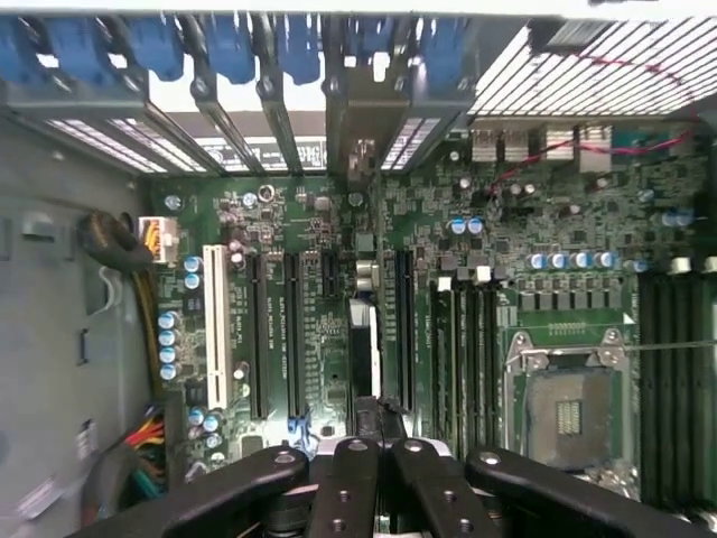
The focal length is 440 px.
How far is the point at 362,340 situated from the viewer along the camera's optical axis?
6.71 inches

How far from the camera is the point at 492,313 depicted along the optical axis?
0.817 feet

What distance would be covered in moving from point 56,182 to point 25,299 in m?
0.047

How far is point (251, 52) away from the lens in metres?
0.126

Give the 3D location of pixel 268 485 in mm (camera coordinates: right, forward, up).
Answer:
(-19, 91, -44)

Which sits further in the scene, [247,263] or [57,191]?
[247,263]

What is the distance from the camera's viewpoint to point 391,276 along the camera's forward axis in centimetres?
24.7

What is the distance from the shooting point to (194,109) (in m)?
0.145

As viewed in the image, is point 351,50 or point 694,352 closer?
point 351,50

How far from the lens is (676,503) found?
10.13 inches

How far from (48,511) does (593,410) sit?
26.8 centimetres

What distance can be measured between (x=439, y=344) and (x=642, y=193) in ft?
0.491

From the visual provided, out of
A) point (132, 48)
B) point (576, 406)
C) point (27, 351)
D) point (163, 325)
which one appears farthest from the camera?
point (576, 406)

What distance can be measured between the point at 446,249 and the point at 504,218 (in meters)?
0.038

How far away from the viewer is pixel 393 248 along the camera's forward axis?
9.80 inches

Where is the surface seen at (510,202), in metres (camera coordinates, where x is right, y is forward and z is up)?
(0.087, 0.251, 0.041)

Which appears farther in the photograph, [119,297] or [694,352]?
[694,352]

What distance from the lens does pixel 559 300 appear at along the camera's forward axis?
248 mm

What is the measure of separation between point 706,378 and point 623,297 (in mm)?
71

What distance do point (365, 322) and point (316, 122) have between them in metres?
0.077

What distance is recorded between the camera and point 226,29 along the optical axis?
0.119 m

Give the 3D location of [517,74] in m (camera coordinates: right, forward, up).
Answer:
(0.060, 0.165, 0.075)

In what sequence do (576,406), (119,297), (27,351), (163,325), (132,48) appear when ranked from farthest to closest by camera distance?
1. (576,406)
2. (163,325)
3. (119,297)
4. (27,351)
5. (132,48)
